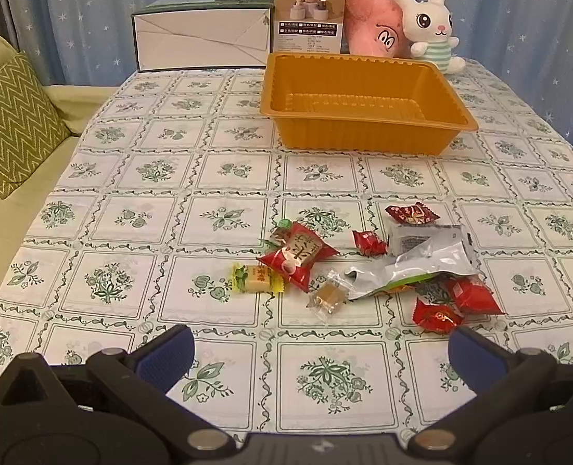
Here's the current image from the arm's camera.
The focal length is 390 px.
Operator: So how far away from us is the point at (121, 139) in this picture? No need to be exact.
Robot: Around 51 centimeters
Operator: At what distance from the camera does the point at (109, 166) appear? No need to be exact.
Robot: Around 46 centimeters
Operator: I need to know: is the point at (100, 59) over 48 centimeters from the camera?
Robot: Yes
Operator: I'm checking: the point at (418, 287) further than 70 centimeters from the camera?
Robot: No
